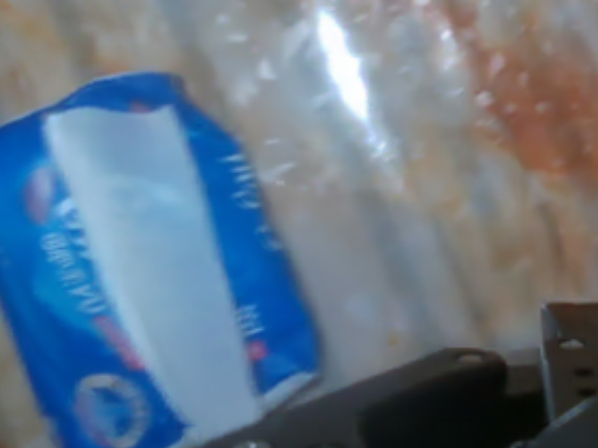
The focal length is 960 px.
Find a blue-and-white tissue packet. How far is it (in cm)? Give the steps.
Position in the image: (131, 257)
Endpoints: (8, 323), (263, 218)
Size in the image = √((263 − 8)² + (323 − 218)²) = 276 px
Real size ≈ 10.1 cm
Distance = focal length × real size / size in the image = 960 × 10.1 / 276 = 35.1 cm
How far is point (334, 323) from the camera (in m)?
0.415
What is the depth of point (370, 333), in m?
0.415
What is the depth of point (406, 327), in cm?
41.6
